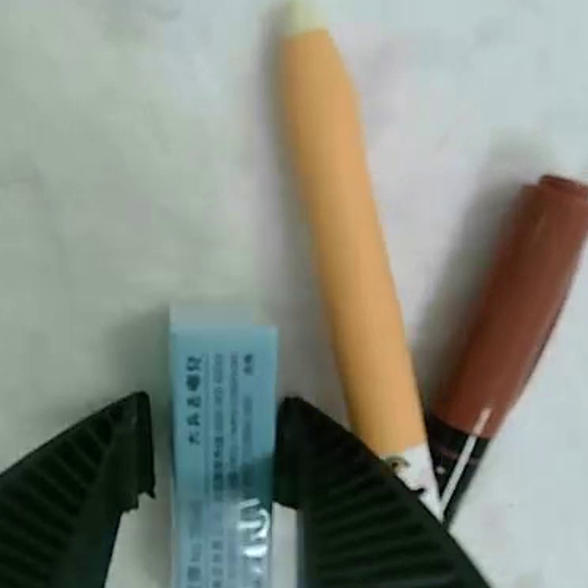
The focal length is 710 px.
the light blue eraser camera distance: 12.2 cm
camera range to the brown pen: 12.9 cm
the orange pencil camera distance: 12.4 cm
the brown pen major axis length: 6.3 cm
